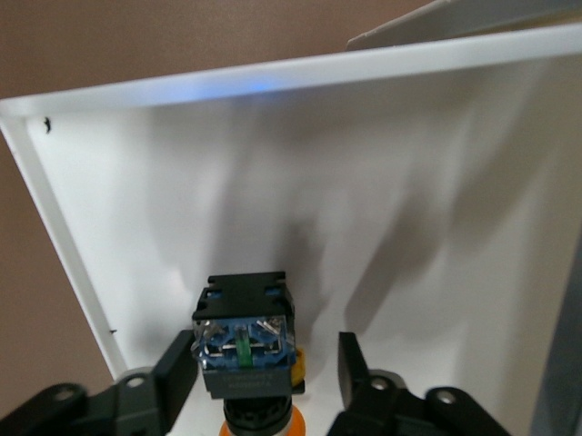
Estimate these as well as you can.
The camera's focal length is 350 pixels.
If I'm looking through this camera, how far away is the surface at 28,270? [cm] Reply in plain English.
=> Seen from the camera, the surface at 28,270 lies at a depth of 37.1 cm.
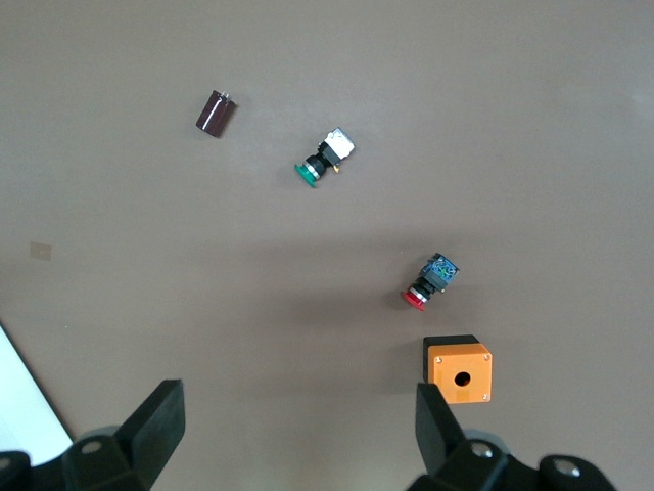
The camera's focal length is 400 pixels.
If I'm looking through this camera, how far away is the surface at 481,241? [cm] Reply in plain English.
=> Seen from the camera, the surface at 481,241 lies at a depth of 55.3 cm.
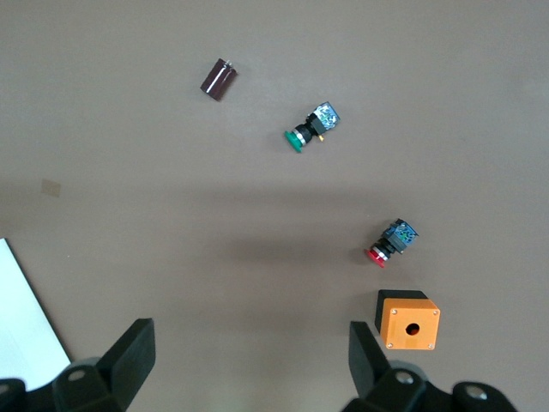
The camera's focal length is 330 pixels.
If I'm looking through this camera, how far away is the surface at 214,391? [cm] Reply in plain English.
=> Seen from the camera, the surface at 214,391 lies at a depth of 60.5 cm.
